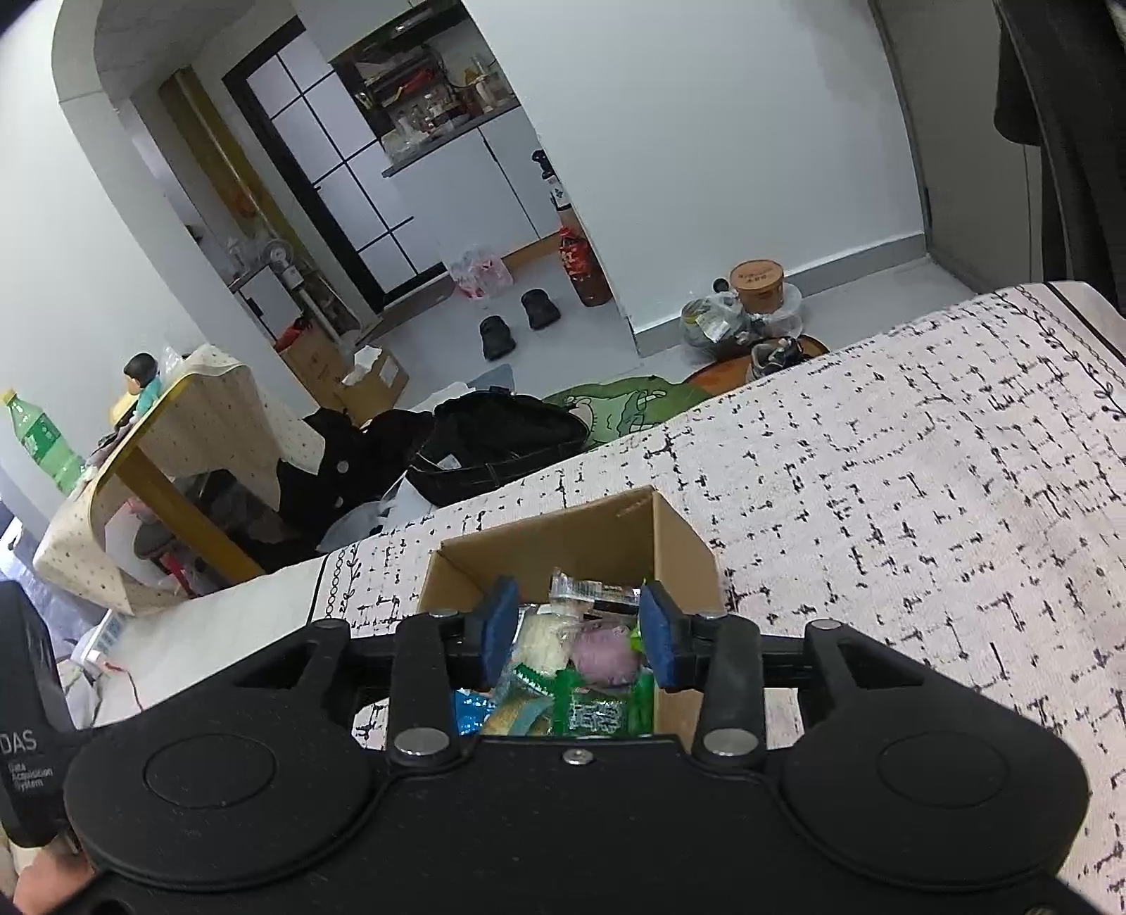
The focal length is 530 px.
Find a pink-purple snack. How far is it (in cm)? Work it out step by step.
Location: (602, 652)
Edge pixels: (574, 665), (632, 649)
Size in pixels = sqrt((632 - 574)**2 + (665 - 649)**2) = 60 px
Real size ~ 3.4 cm
Distance from the camera = focal length * real size / size in pixels = 530 * 3.4 / 60 = 30.0 cm
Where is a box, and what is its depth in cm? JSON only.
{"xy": [564, 535], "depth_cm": 30.8}
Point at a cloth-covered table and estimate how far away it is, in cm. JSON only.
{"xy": [191, 430], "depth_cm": 99.9}
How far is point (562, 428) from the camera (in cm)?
118.8
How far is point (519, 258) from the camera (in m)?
2.396
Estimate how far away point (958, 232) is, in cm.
98.4
